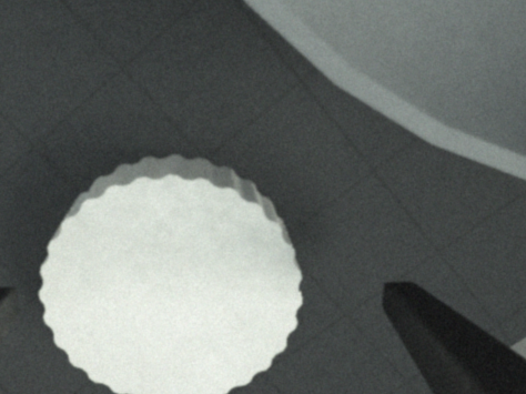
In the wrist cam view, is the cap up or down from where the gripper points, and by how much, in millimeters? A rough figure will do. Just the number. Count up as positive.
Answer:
3
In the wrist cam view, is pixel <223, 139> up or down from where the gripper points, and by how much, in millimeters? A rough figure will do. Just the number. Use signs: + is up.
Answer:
33
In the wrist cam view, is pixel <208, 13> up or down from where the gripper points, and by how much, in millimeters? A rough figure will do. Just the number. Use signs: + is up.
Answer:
62
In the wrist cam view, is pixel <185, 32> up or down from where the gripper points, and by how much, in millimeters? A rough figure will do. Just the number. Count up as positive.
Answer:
58
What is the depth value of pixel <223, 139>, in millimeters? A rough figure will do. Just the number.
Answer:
112
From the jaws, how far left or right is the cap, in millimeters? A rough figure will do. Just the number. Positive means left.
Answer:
6
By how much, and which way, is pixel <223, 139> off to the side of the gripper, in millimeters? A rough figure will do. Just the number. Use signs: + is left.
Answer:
-6
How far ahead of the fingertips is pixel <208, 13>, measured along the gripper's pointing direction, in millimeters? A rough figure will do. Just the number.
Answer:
12
